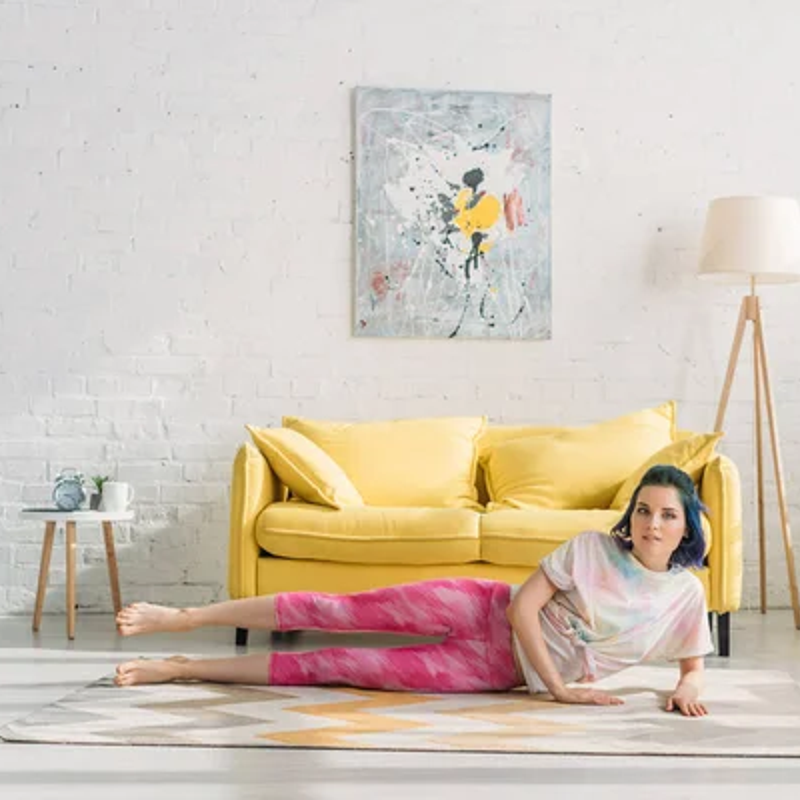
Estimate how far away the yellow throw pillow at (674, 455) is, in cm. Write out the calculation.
Edges: (609, 507), (720, 436)
Real span ≈ 44.9 cm
Apparent span = sqrt((720 - 609)^2 + (507 - 436)^2) = 132 px
Focal length ≈ 1510 px
Depth = focal length * real span / apparent span = 1510 * 44.9 / 132 = 513.6 cm
